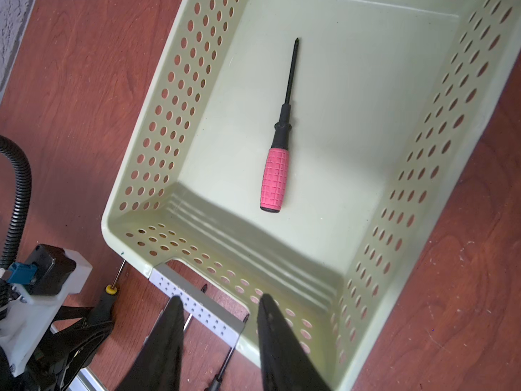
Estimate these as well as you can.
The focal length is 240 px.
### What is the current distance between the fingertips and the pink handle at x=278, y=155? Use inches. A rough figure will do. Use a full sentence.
The distance from the fingertips to the pink handle at x=278, y=155 is 6 in.

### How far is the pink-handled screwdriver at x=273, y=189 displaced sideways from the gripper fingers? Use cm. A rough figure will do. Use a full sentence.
Measured sideways from the fingers, the position of the pink-handled screwdriver at x=273, y=189 is 4 cm right.

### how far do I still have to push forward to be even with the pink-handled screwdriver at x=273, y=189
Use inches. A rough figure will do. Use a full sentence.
The gripper's remaining advance to be level with the pink-handled screwdriver at x=273, y=189 is 5 in.

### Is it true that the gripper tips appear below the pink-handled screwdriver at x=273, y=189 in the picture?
Yes.

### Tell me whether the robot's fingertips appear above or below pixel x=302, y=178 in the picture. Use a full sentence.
In the picture, the robot's fingertips are below pixel x=302, y=178.

